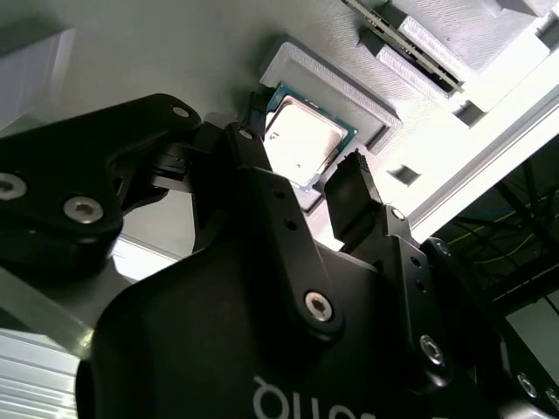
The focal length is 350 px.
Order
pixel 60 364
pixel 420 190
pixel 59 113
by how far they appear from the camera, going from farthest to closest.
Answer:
1. pixel 60 364
2. pixel 420 190
3. pixel 59 113

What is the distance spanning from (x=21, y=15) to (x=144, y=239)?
0.116 meters

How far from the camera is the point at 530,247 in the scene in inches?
54.36

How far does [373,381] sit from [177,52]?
12.9 cm

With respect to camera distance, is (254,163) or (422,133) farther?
(422,133)

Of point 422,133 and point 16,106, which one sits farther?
point 422,133

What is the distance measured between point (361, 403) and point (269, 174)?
0.062 metres

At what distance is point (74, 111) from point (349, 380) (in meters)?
0.151

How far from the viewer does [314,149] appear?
5.72 inches

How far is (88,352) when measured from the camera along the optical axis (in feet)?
0.201

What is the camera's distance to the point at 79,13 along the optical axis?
12.5 cm

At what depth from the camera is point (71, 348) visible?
0.062m

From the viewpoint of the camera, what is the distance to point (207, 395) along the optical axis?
5.4 cm

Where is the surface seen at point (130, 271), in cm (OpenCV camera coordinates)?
(-9.6, 4.2, 22.5)

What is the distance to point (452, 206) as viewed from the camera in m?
0.188

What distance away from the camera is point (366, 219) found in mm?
130

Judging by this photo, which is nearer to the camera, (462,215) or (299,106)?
(299,106)

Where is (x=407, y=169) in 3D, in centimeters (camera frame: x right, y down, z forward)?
(6.6, -2.0, 17.6)

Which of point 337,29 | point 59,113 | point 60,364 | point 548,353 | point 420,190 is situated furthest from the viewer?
point 548,353

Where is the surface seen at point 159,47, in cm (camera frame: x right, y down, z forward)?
(-4.6, -6.2, 13.3)

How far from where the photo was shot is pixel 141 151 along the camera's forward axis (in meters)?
0.093

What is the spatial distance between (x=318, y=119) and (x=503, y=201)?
1.318 metres

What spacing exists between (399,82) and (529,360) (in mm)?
106
